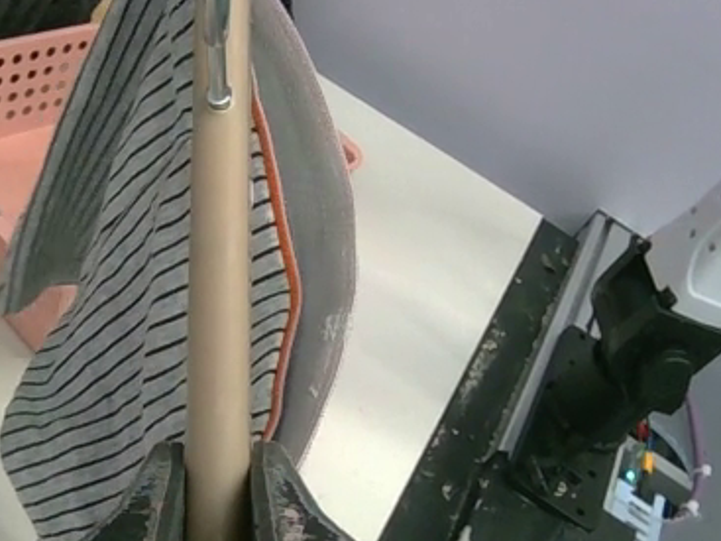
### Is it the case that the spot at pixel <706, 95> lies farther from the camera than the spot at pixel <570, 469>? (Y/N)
Y.

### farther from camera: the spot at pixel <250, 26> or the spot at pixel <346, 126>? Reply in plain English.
The more distant is the spot at pixel <346, 126>.

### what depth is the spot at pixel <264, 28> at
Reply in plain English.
Looks like 16.4 centimeters.

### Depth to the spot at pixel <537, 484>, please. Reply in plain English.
Maybe 60.2 centimeters.

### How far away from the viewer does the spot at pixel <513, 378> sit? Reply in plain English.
Close to 69.2 centimeters.

